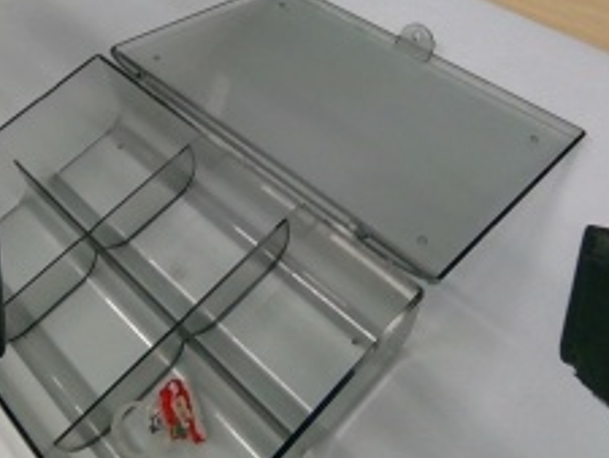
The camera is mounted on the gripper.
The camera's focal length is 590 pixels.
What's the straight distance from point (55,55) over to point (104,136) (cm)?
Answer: 7.9
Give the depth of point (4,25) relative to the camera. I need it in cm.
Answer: 34.5
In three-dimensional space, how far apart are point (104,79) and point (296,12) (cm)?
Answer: 12.0
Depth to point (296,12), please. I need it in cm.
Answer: 32.9
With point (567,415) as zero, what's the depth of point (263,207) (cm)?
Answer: 3.7
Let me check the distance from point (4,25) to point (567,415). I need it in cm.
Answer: 36.2
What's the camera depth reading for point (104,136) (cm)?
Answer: 29.2
